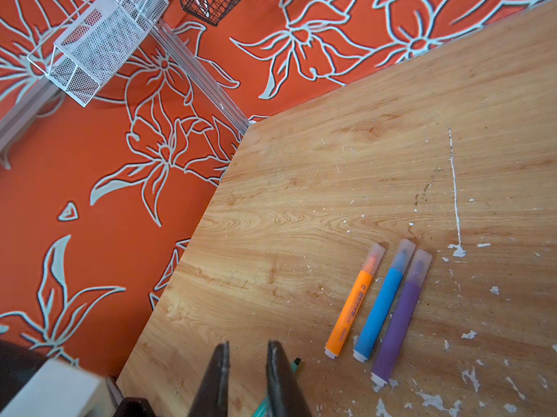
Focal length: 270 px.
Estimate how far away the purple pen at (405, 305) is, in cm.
25.7
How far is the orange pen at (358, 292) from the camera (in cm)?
29.9
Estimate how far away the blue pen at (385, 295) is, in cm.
27.8
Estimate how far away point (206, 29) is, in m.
0.671
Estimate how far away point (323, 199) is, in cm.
44.7
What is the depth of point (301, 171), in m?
0.531
